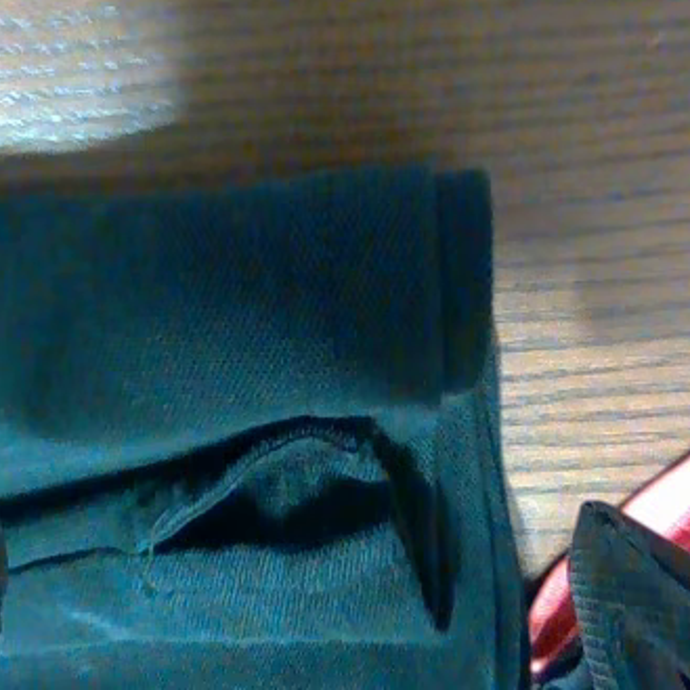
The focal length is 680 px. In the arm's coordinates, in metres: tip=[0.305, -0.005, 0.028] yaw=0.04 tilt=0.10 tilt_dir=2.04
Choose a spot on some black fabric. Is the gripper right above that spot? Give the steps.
Black fabric: pixel (175, 374)
Where the gripper would land: (290, 449)
Offset right in the image ≈ -0.019 m
Offset up in the image ≈ 0.017 m
Image right, in the arm's axes = (cos(yaw), sin(yaw)) = (cos(0.04), sin(0.04)) = (0.999, 0.040)
Image up, in the arm's axes = (-sin(yaw), cos(yaw)) = (-0.040, 0.999)
Move = offset right × image right + offset up × image up = -0.019 × (0.999, 0.040) + 0.017 × (-0.040, 0.999) = (-0.020, 0.016) m
Goal = tip + move = (0.305, -0.005) + (-0.020, 0.016) = (0.285, 0.011) m
Length of the move = √((-0.020)² + 0.016²) = 0.026 m
Lined up (within 0.02 m)? 0.026 ≥ 0.02, so no
